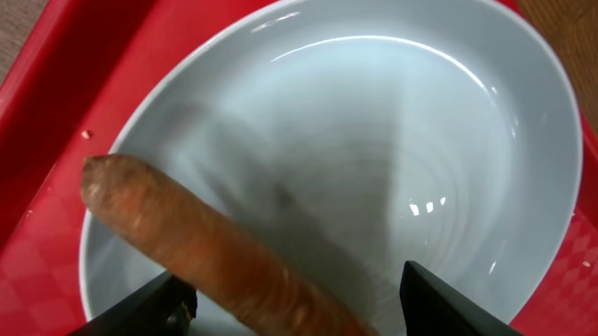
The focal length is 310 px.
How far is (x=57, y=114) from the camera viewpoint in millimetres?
82

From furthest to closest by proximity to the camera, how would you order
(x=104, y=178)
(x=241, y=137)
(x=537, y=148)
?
(x=537, y=148)
(x=241, y=137)
(x=104, y=178)

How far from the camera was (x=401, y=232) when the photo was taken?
5.38 inches

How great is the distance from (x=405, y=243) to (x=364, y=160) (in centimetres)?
4.9

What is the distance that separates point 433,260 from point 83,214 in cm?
14.8

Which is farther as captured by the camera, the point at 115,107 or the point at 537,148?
the point at 537,148

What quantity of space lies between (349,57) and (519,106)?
7.1 centimetres

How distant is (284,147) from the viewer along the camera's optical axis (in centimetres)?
10.7

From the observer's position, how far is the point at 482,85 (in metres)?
0.12

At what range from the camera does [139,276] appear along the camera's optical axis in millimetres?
107

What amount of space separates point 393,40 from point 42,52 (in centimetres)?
9.7

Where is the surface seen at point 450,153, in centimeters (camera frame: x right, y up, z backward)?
(6.4, 0.6, -12.8)

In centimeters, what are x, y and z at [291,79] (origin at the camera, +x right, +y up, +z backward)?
(-0.2, 2.8, -9.8)

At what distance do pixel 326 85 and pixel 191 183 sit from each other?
0.06 meters

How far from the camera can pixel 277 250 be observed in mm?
123

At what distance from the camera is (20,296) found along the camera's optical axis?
102 millimetres

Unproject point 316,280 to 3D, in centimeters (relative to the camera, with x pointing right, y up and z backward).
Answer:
(0.8, -4.9, -13.4)

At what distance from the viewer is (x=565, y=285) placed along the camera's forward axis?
190 mm

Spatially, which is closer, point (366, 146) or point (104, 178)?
point (104, 178)

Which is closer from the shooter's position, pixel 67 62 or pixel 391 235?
pixel 67 62

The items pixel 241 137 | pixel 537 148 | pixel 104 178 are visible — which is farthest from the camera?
pixel 537 148

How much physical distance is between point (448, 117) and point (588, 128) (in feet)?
0.20

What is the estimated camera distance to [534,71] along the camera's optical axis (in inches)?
4.06
